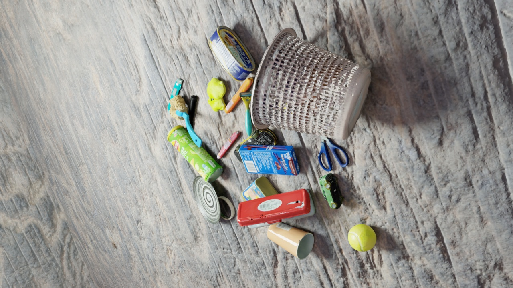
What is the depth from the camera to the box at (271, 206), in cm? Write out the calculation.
Opposite edges: (237, 217), (312, 201)
Actual size across the line of sight ≈ 21.2 cm
Size in pixels = sqrt((312 - 237)^2 + (217 - 201)^2) = 77 px
Focal length ≈ 370 px
Distance from the camera = focal length * actual size / size in pixels = 370 * 21.2 / 77 = 101.9 cm
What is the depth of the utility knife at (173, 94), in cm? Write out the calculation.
Opposite edges: (181, 78), (169, 112)
Actual size across the line of sight ≈ 11.9 cm
Size in pixels = sqrt((181 - 169)^2 + (112 - 78)^2) = 36 px
Distance from the camera = focal length * actual size / size in pixels = 370 * 11.9 / 36 = 122.3 cm
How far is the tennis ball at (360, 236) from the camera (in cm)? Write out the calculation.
Opposite edges: (347, 237), (376, 237)
Actual size across the line of sight ≈ 7.0 cm
Size in pixels = 376 - 347 = 29 px
Distance from the camera = focal length * actual size / size in pixels = 370 * 7.0 / 29 = 89.3 cm
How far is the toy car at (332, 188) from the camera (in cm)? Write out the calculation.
Opposite edges: (326, 174), (337, 208)
Actual size across the line of sight ≈ 9.1 cm
Size in pixels = sqrt((337 - 326)^2 + (208 - 174)^2) = 36 px
Distance from the camera = focal length * actual size / size in pixels = 370 * 9.1 / 36 = 93.5 cm
